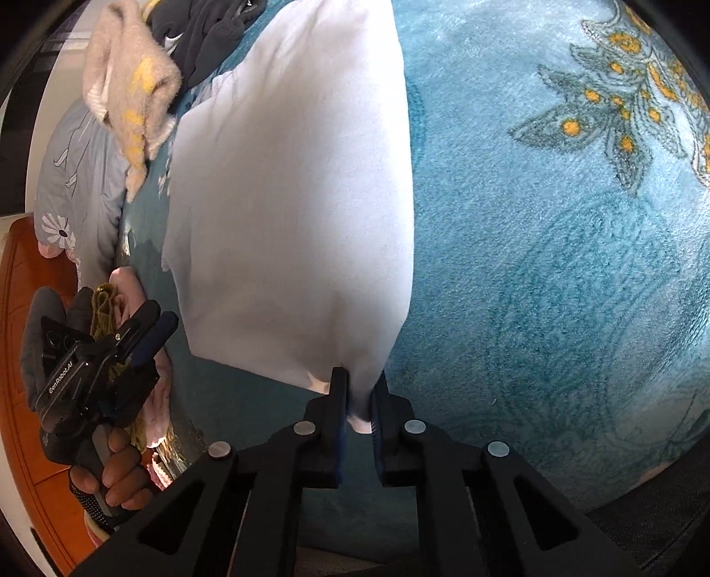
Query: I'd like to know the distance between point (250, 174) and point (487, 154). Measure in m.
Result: 0.130
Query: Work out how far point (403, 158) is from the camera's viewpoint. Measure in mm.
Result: 101
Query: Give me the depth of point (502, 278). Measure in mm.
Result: 100
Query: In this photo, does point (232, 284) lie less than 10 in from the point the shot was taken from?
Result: Yes
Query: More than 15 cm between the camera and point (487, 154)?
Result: No
